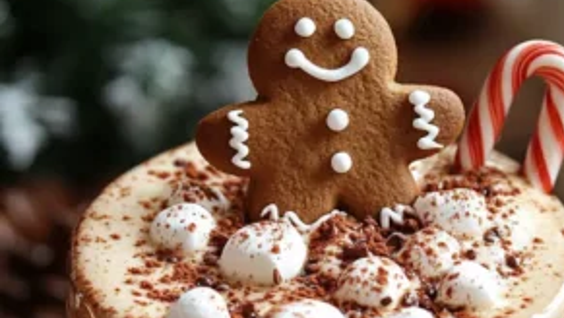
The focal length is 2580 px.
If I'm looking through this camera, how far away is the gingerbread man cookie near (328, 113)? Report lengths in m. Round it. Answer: It's about 0.45 m away.
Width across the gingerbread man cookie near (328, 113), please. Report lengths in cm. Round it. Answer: About 4 cm, judging by the image.
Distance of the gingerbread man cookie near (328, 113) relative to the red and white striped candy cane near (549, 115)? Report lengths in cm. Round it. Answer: Around 4 cm, point to point.
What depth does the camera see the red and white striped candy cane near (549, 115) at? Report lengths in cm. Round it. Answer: 46 cm.
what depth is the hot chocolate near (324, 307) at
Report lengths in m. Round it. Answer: Approximately 0.43 m.
